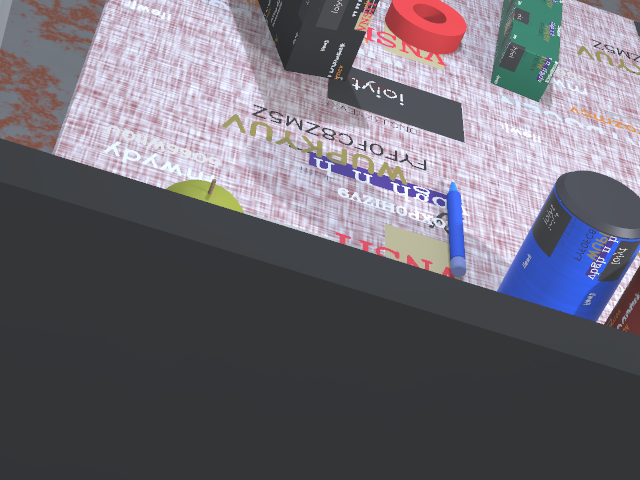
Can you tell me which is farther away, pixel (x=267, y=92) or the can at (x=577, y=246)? pixel (x=267, y=92)
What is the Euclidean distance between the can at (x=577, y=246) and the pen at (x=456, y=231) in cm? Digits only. 15.3
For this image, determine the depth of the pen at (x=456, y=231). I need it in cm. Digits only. 101.6
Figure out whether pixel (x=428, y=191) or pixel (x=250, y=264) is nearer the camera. pixel (x=250, y=264)
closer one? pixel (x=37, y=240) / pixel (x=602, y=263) pixel (x=37, y=240)
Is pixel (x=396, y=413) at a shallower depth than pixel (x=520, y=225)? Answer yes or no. yes
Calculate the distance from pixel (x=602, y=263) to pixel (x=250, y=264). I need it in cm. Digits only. 51.5
